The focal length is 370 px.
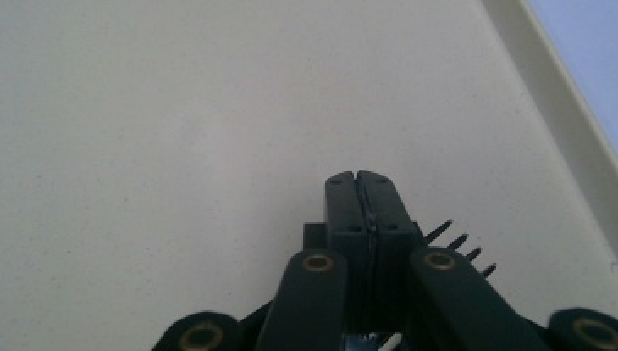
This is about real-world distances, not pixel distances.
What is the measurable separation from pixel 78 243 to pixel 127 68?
0.227 ft

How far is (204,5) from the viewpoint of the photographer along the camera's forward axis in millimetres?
159

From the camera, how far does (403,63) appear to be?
14.7cm

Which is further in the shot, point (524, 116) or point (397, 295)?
point (524, 116)

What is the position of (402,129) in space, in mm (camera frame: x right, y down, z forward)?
(35, -17, 138)

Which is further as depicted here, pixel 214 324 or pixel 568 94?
pixel 568 94

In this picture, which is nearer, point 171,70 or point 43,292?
point 43,292

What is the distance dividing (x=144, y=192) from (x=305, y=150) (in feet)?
0.19

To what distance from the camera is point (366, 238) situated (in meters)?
0.08

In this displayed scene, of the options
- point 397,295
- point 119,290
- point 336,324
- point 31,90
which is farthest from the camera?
point 31,90

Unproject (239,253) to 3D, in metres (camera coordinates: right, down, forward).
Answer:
(-0.023, 0.026, 0.124)

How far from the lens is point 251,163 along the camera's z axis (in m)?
0.14

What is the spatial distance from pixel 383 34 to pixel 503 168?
7.2 centimetres

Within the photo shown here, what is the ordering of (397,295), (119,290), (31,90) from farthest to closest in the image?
(31,90)
(119,290)
(397,295)

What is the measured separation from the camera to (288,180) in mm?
132

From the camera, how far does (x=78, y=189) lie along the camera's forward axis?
132mm

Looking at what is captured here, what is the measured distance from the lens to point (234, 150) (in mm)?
136

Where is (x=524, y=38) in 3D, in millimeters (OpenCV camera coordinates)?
(84, -54, 140)

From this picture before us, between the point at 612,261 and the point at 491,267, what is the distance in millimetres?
42

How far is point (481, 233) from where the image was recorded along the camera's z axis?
12.4 centimetres

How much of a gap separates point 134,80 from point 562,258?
0.17 m

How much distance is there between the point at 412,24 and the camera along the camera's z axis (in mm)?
154

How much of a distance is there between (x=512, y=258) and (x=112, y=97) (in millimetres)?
157
